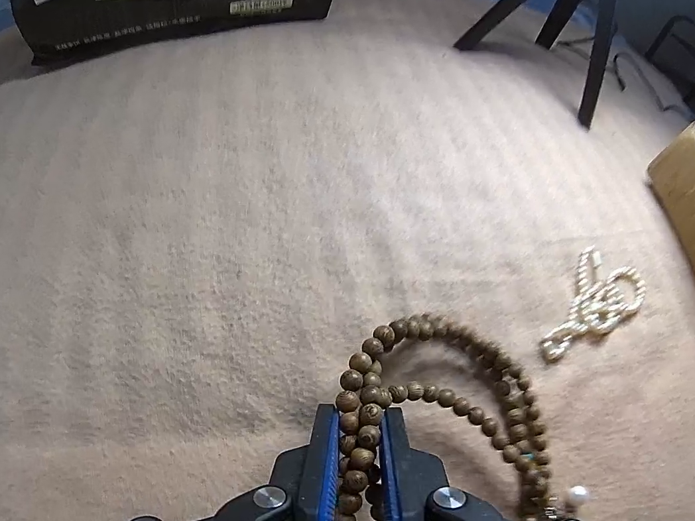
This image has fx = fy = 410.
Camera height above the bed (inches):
6
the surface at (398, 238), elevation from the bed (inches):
0
